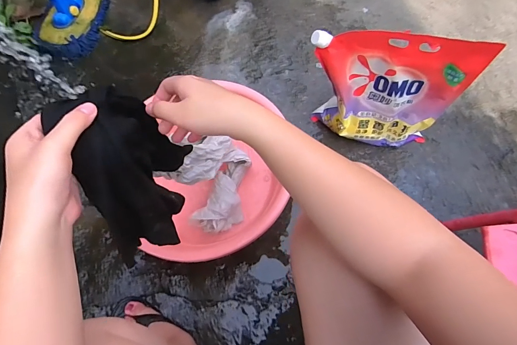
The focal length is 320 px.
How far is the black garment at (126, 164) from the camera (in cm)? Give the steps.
Opposite edges: (84, 92), (178, 243)
Actual size ≈ 21.3 cm
Size in pixels = √((178 - 84)² + (243 - 92)²) = 178 px
Depth = focal length · actual size / size in pixels = 320 · 21.3 / 178 = 38.3 cm
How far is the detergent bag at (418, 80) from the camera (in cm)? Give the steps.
Opposite edges: (311, 33), (504, 47)
Actual size ≈ 46.1 cm
Size in pixels = √((504 - 311)² + (47 - 33)²) = 194 px
Depth = focal length · actual size / size in pixels = 320 · 46.1 / 194 = 76.0 cm
